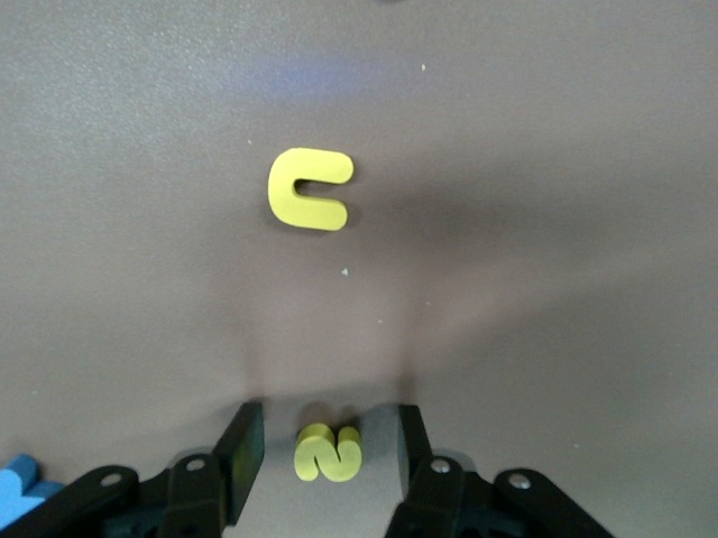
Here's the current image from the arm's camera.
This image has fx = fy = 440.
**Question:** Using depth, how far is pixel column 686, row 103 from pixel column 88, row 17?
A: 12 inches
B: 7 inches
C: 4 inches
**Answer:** B

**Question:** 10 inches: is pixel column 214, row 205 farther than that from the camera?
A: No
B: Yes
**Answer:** A

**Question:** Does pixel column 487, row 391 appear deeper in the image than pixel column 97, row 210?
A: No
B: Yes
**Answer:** B

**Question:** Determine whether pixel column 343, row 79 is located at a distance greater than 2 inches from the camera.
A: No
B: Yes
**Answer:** B

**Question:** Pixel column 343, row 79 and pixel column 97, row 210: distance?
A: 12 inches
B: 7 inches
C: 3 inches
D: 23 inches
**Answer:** C

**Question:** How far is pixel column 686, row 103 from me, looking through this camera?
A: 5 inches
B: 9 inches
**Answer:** A

